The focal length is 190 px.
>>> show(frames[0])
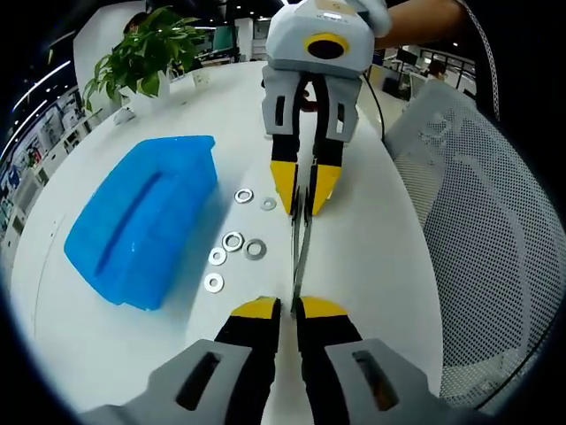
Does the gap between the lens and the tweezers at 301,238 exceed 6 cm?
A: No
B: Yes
B
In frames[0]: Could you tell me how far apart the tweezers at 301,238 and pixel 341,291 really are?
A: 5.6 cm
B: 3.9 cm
A
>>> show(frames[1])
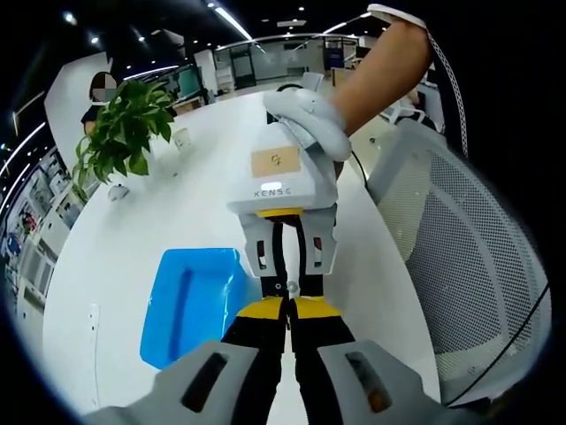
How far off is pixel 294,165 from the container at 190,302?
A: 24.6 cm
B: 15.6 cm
A
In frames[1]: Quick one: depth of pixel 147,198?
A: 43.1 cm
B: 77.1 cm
A
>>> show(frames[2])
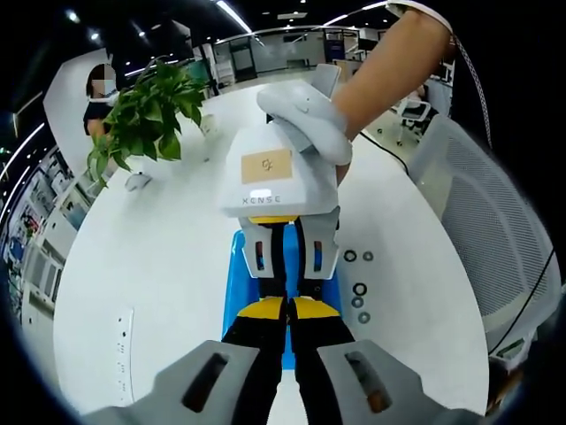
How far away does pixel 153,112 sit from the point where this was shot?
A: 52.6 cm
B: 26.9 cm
B
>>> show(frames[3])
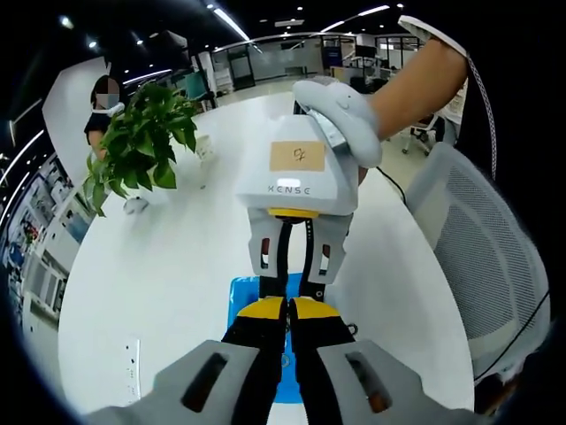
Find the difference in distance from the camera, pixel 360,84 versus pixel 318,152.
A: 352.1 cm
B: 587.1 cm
A
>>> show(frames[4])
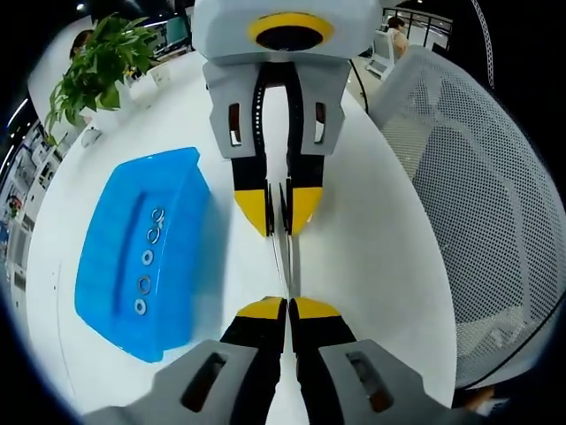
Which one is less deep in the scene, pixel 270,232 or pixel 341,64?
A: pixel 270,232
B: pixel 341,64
B
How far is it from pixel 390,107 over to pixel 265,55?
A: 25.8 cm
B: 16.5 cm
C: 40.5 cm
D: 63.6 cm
A
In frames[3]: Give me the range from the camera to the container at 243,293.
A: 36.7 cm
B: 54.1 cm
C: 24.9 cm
C
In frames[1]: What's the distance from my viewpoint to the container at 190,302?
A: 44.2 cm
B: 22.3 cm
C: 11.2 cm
B
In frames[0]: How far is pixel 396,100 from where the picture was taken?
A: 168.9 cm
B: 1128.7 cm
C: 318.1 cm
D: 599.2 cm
C
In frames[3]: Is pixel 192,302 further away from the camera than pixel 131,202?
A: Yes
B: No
B
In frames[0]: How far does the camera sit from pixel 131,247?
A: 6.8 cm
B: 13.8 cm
B
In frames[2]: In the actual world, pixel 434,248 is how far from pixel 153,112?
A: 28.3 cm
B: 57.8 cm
B
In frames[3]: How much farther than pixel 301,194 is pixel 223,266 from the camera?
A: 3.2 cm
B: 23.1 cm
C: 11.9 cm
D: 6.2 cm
B
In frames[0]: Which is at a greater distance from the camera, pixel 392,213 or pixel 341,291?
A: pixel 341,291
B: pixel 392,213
B
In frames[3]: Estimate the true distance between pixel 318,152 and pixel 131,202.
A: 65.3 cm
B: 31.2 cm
A
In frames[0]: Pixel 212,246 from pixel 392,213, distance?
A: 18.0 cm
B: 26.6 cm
A
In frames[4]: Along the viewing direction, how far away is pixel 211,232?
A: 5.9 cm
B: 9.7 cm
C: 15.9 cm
C
